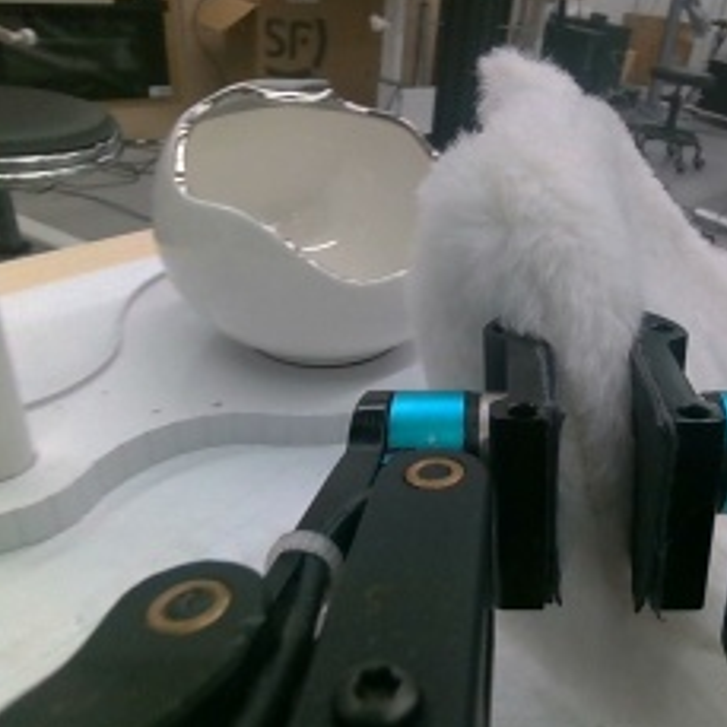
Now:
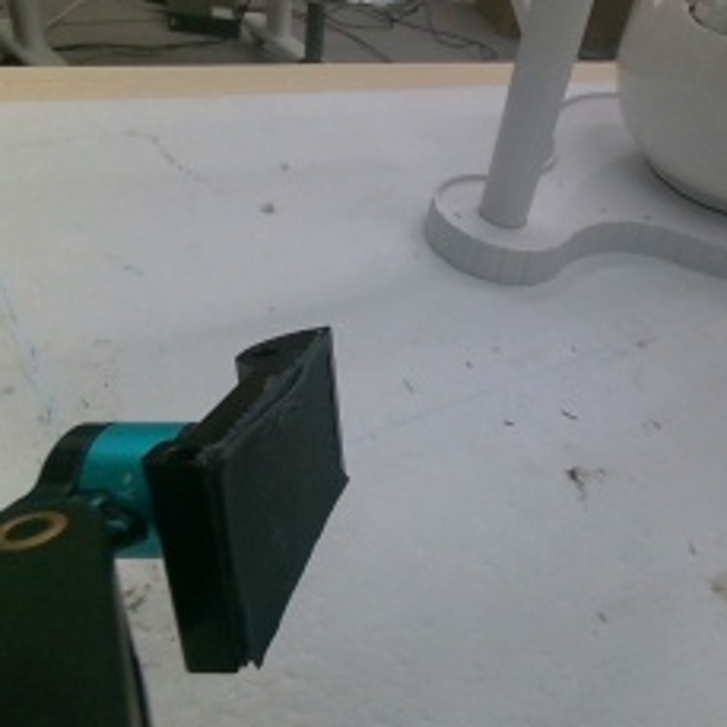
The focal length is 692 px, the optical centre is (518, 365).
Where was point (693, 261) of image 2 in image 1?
[283, 437]
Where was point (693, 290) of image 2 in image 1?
[281, 473]
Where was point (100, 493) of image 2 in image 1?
on the gripper
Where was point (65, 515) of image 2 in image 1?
on the gripper
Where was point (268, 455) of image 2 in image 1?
on the gripper
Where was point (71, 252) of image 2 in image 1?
out of view
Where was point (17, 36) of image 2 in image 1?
out of view
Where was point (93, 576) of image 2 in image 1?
on the gripper
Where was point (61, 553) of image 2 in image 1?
on the gripper
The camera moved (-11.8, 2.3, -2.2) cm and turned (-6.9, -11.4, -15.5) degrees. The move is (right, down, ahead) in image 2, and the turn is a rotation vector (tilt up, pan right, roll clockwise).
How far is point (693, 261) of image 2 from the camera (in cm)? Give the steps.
In image 1: (283, 437)
Lens distortion: small
Corrected for the turn = (283, 437) rotated by (6.9, 11.4, 15.5) degrees = (428, 308)
Parallax in x = 428 - 693 = -265 px
Pixels from centre = 428 - 518 = -90 px
Depth = (focal length × move right - pixels from centre × move ahead) / parallax = (692 × (-11.8) - (-90) × (-2.2)) / (-265) = (-8165.6 - 198) / (-265) = -8363.6 / (-265) = 31.6 cm
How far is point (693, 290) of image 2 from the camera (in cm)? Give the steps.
In image 1: (281, 473)
Lens distortion: small
Corrected for the turn = (281, 473) rotated by (6.9, 11.4, 15.5) degrees = (419, 341)
Parallax in x = 419 - 693 = -274 px
Pixels from centre = 419 - 518 = -99 px
Depth = (focal length × move right - pixels from centre × move ahead) / parallax = (692 × (-11.8) - (-99) × (-2.2)) / (-274) = (-8165.6 - 217.8) / (-274) = -8383.4 / (-274) = 30.6 cm
